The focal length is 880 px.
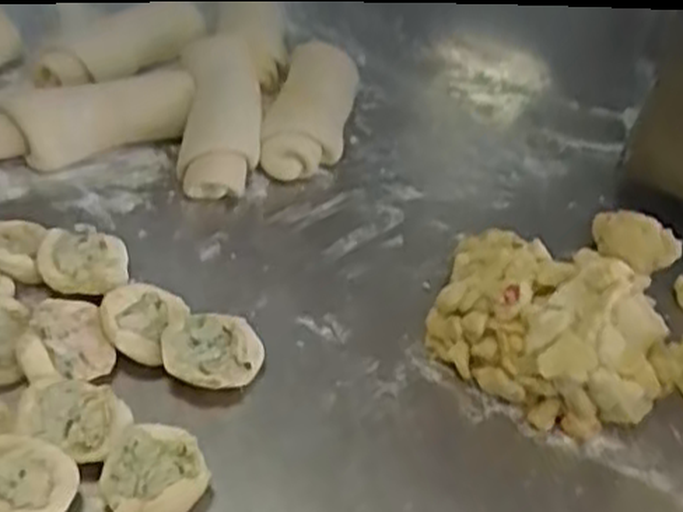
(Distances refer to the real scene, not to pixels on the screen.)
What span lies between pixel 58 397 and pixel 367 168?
300 millimetres

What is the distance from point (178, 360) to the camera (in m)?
0.493

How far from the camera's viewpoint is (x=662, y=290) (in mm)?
616

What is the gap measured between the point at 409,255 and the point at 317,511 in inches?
8.20

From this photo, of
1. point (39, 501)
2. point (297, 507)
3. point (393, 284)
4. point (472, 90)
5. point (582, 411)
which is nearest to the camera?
point (39, 501)

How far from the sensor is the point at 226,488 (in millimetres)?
461

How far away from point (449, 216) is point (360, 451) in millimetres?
218

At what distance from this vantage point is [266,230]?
0.605 m

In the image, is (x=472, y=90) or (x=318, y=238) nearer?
(x=318, y=238)

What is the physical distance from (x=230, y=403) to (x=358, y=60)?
0.357 meters

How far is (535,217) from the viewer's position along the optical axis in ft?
2.152

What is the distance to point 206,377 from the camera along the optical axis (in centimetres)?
49.8

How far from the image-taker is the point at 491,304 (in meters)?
0.522

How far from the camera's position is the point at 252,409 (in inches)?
19.97

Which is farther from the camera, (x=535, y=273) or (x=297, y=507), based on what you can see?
(x=535, y=273)

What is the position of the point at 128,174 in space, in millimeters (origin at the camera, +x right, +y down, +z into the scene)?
(-156, -60, 634)

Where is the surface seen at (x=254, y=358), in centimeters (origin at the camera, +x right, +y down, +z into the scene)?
(-5.1, 6.0, 51.3)

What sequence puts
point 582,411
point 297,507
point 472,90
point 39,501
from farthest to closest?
point 472,90 > point 582,411 > point 297,507 > point 39,501

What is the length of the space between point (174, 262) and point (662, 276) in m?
0.336

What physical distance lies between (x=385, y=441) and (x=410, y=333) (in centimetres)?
7.7

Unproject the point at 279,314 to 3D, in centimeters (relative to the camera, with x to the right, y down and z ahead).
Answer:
(-4.0, 3.7, 55.9)

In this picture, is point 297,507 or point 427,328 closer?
point 297,507

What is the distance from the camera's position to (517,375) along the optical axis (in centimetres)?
51.5
